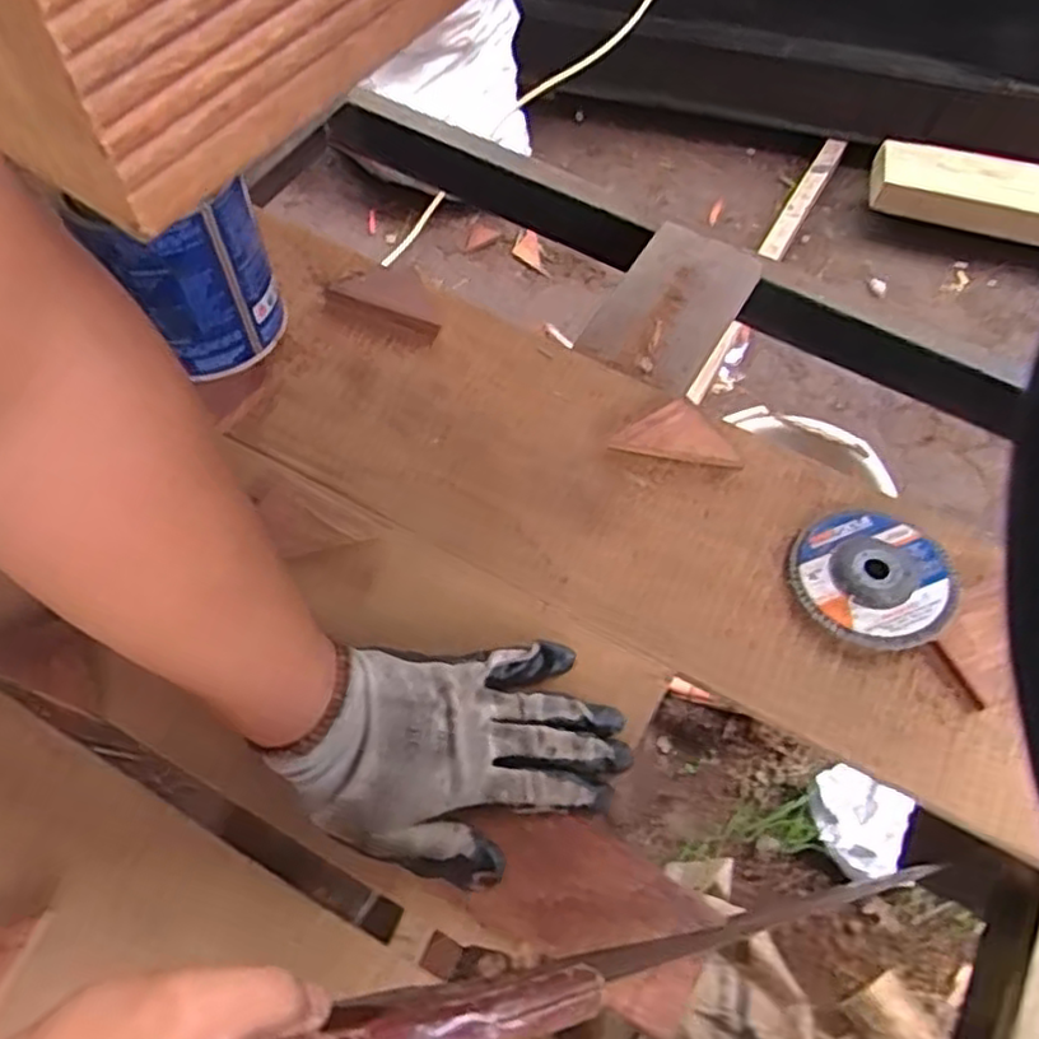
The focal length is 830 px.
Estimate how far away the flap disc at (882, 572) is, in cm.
51.4
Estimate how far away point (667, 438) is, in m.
0.56
